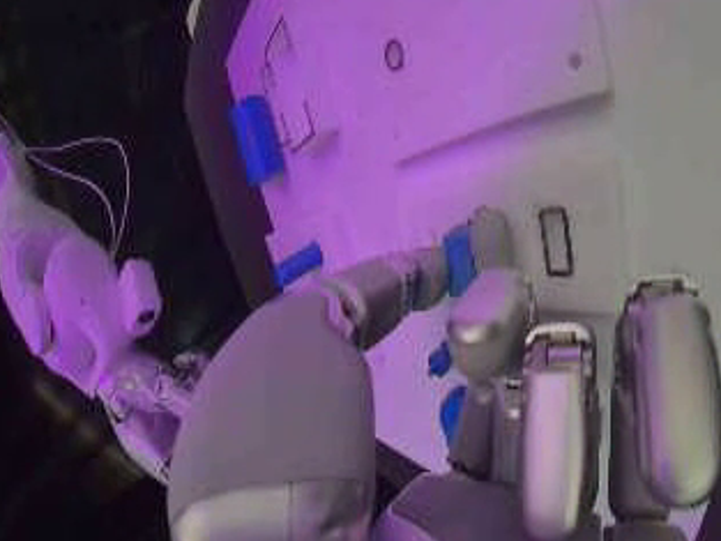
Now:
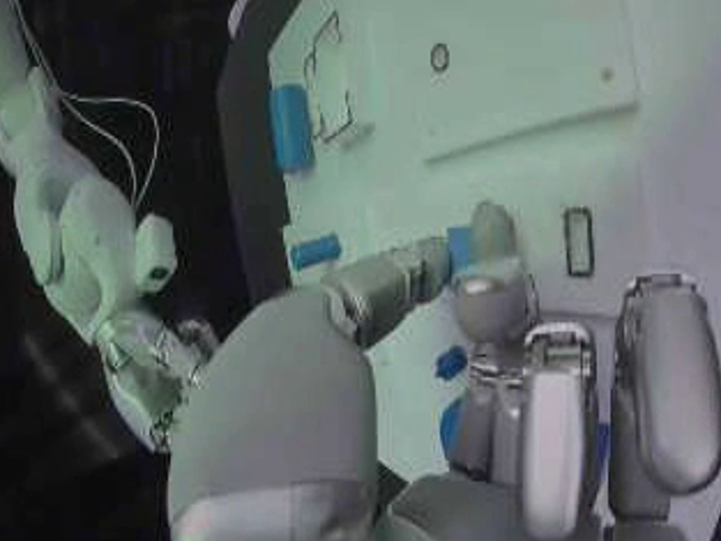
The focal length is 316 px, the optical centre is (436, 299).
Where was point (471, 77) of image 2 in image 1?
[429, 74]
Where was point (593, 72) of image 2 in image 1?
[559, 58]
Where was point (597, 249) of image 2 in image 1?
[575, 248]
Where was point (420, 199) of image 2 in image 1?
[393, 203]
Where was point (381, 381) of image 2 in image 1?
[379, 381]
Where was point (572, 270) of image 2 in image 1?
[551, 270]
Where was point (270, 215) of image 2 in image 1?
[253, 228]
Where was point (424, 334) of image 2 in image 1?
[416, 331]
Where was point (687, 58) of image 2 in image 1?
[667, 34]
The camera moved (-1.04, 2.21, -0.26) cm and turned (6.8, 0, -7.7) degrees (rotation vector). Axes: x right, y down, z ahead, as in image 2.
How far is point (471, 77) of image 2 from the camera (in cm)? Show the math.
Same point in image 1: (429, 74)
Lens distortion: too large to triangulate
Depth ~ 13.9 cm
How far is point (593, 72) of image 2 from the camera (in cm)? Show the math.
Same point in image 1: (559, 58)
Lens distortion: too large to triangulate
Depth ~ 10.3 cm
